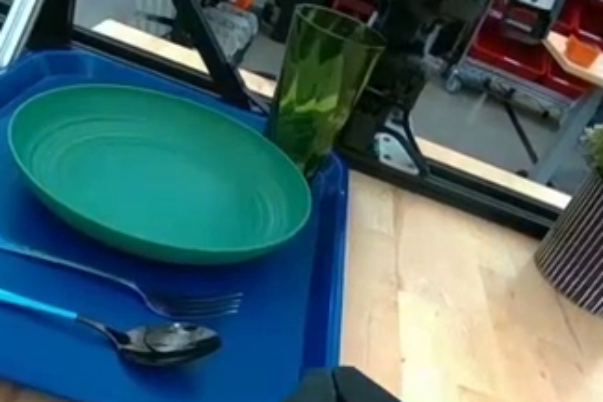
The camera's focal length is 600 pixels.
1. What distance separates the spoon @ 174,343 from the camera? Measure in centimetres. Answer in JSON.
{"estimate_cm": 36.1}
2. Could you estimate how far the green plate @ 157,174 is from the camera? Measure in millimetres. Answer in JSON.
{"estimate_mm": 527}
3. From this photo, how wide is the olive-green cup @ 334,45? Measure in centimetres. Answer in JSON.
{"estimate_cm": 6.9}
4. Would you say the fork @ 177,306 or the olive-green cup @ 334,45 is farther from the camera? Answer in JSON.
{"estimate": "olive-green cup"}
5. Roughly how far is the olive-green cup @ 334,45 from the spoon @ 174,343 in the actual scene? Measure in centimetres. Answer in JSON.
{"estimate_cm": 30.3}
